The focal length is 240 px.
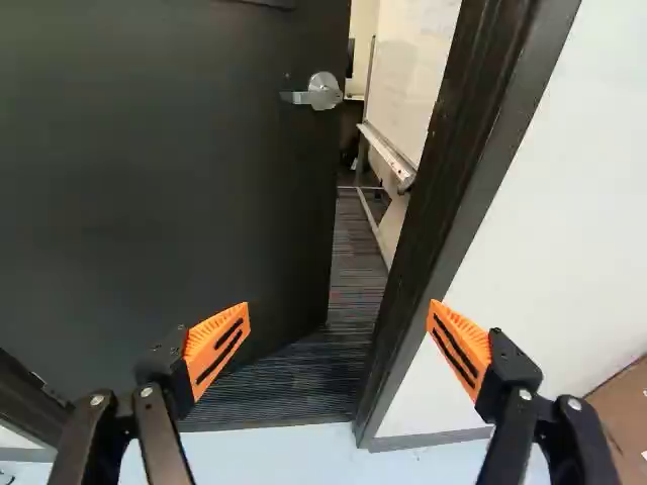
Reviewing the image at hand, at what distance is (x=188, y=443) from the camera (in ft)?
2.748

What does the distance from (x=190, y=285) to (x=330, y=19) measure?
0.765 m

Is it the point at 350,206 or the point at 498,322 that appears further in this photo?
the point at 350,206

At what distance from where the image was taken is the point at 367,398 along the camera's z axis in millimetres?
687

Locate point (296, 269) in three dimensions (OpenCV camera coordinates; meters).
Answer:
(-0.135, 0.063, 0.912)

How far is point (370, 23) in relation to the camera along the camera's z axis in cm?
274.6

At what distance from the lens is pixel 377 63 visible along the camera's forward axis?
1684 millimetres

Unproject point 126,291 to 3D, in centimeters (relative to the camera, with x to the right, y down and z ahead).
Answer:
(-53.2, 10.1, 61.8)

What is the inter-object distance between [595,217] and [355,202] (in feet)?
6.743

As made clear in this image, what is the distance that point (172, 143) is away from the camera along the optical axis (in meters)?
0.508

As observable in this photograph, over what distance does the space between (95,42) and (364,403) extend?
1000mm

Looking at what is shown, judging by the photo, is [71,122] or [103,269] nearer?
[71,122]

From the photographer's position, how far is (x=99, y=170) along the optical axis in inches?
18.38

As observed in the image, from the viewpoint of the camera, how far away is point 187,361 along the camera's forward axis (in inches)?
4.66

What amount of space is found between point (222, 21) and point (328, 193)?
46.6 centimetres

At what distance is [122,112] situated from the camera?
442 millimetres

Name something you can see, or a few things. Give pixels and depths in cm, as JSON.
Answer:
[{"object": "dark door", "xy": [153, 193], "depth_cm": 53.7}, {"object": "stand", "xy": [404, 112], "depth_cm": 120.2}]

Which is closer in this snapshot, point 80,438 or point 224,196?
point 80,438
